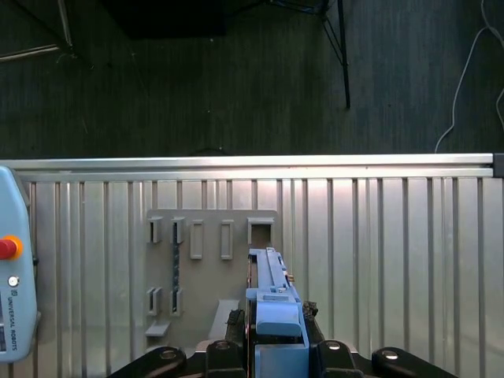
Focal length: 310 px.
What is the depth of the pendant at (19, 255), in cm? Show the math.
Actual size ~ 26.3 cm
Opposite edges: (19, 183), (19, 360)
Size in pixels = 360 - 183 = 177 px
Depth = focal length * actual size / size in pixels = 310 * 26.3 / 177 = 46.1 cm
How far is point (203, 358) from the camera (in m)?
0.106
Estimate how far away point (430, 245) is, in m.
0.491
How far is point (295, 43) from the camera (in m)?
1.307
